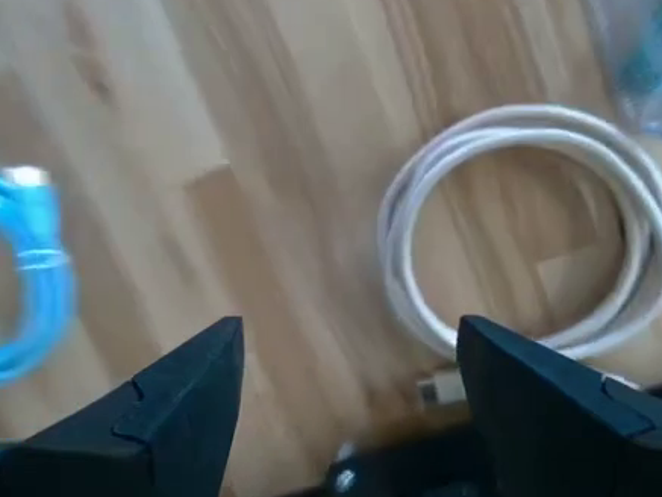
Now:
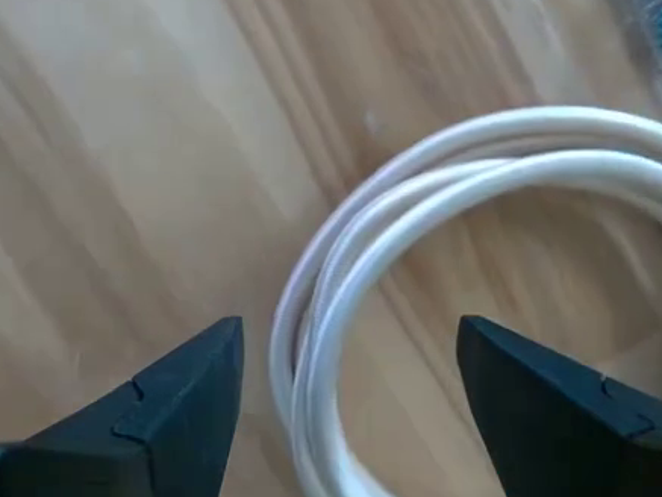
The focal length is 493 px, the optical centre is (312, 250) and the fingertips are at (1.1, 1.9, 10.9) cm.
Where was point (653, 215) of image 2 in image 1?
[596, 173]
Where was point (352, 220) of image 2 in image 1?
[431, 151]
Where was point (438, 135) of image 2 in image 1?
[486, 112]
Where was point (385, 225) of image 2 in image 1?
[445, 155]
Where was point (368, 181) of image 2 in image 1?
[444, 131]
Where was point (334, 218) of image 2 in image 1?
[423, 149]
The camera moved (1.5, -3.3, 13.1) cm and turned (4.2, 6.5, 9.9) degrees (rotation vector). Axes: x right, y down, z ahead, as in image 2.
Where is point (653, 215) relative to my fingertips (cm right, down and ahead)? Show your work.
Match in image 1: (596, 173)
Lens distortion: small
With the camera's turn undone = (596, 173) rotated by (-4.2, -6.5, -9.9) degrees = (510, 173)
Shift in x = 510 − 653 = -143 px
Pixels from centre = 510 − 312 = 198 px
Depth = (focal length × move right − pixels from centre × move ahead) / shift = (493 × 1.5 − 198 × 13.1) / (-143) = (739.5 − 2593.8) / (-143) = -1854.3 / (-143) = 13.0 cm
Right of the camera = (x − centre x) × depth / focal length = (653 − 312) × 13.0 / 493 = 9.0 cm
Down from the camera = (y − centre y) × depth / focal length = (215 − 250) × 13.0 / 493 = -0.9 cm
From the fingertips = (right, down, depth) − fingertips = (9.0, -0.9, 13.0) − (1.1, 1.9, 10.9) = (7.9, -2.8, 2.1) cm
If I closed now, would that point be between the fingertips? no
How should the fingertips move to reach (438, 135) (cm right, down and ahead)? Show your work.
Match in image 1: (486, 112)
Lens distortion: small
With the camera's turn undone = (486, 112) rotated by (-4.2, -6.5, -9.9) degrees = (401, 132)
Shift in x = 401 − 438 = -37 px
Pixels from centre = 401 − 312 = 89 px
Depth = (focal length × move right − pixels from centre × move ahead) / shift = (493 × 1.5 − 89 × 13.1) / (-37) = (739.5 − 1165.9) / (-37) = -426.4 / (-37) = 11.5 cm
Right of the camera = (x − centre x) × depth / focal length = (438 − 312) × 11.5 / 493 = 2.9 cm
Down from the camera = (y − centre y) × depth / focal length = (135 − 250) × 11.5 / 493 = -2.7 cm
From the fingertips = (right, down, depth) − fingertips = (2.9, -2.7, 11.5) − (1.1, 1.9, 10.9) = (1.8, -4.6, 0.6) cm
If I closed now, would that point be between the fingertips? no
